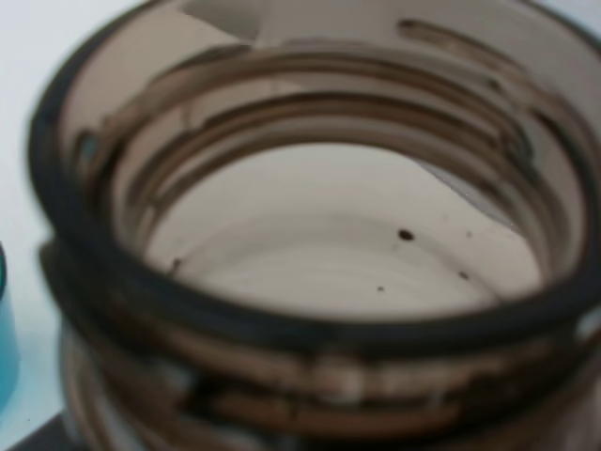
**Question:** depth of the spot at (10, 270)
**Answer:** 28.4 cm

**Question:** depth of the teal cup @ (4, 348)
**Answer:** 24.2 cm

**Question:** depth of the spot at (46, 64)
**Answer:** 35.5 cm

**Question:** depth of the spot at (23, 369)
**Answer:** 26.3 cm

**Question:** depth of the spot at (8, 184)
**Answer:** 30.6 cm

**Question:** depth of the spot at (22, 350)
**Answer:** 26.7 cm

**Question:** Find the real distance, not the image one, between the teal cup @ (4, 348) and the spot at (10, 270).
**Answer:** 5.4 cm

